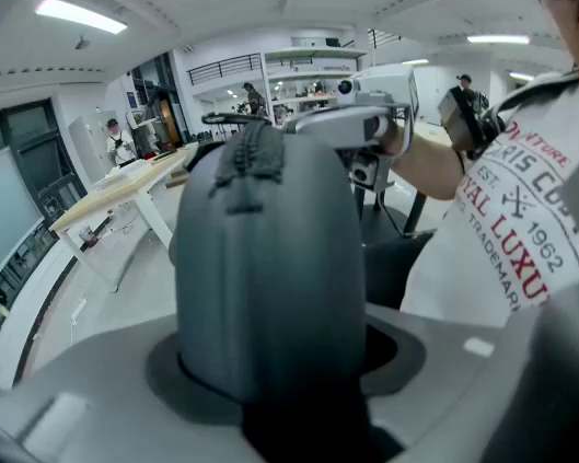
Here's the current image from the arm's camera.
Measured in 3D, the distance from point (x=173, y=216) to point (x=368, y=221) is 1926 mm.
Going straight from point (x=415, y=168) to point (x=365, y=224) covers 879 mm.
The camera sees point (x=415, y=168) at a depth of 207 mm.
